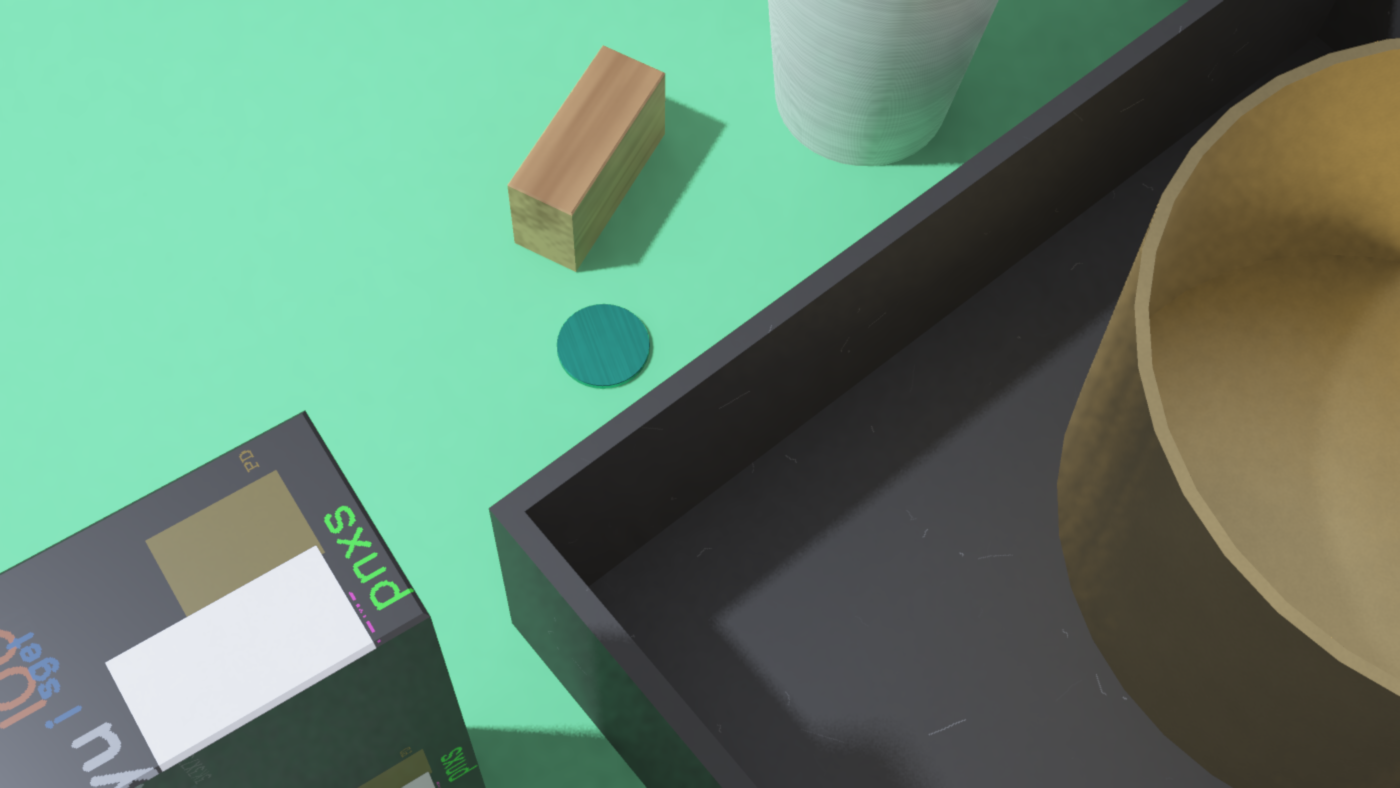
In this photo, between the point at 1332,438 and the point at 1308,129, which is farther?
the point at 1332,438

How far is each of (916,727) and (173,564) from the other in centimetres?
22.4

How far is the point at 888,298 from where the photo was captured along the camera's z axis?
1.482 feet

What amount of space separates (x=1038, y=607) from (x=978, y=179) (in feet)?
0.362

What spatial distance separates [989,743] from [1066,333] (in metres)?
0.117

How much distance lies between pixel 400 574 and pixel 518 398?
0.700 ft

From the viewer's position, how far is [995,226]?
0.467 m

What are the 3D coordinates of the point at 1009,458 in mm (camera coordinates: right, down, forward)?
(81, 17, 479)

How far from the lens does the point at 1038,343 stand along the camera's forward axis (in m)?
0.494

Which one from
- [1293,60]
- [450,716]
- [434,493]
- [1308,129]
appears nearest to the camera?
[450,716]

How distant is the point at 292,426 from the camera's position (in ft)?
0.933

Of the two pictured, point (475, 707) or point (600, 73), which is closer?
point (475, 707)

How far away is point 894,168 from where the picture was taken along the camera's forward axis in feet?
1.710

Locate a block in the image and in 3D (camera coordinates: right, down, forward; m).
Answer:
(588, 158), at (-0.030, -0.062, 0.484)

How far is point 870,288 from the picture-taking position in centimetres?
43.7

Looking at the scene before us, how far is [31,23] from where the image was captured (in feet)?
1.758

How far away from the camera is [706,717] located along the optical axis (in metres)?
0.446

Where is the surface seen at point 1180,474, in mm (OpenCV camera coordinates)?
(98, 16, 373)
